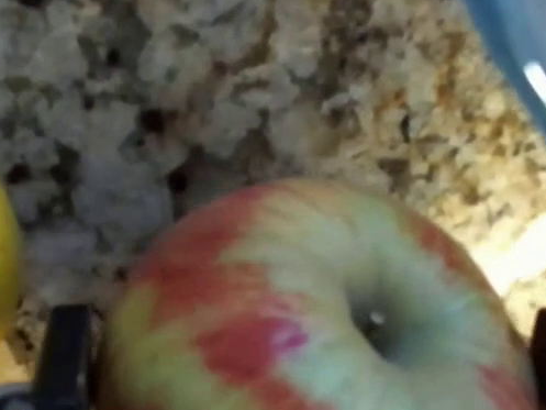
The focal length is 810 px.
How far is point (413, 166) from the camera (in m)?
0.184
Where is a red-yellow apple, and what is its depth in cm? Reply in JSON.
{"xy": [269, 345], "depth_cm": 12.3}
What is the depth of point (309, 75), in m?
0.175
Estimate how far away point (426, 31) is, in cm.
17.1
